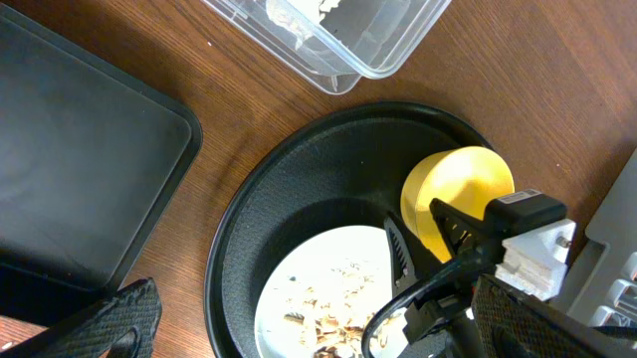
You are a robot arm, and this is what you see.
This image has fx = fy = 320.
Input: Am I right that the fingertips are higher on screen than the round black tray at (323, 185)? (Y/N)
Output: N
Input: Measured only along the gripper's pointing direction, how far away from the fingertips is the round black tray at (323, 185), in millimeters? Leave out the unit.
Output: 213
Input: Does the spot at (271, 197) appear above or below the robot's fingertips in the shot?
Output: above
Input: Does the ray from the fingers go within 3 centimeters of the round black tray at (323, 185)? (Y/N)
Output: N
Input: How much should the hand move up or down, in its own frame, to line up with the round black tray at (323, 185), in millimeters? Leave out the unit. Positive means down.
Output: 73
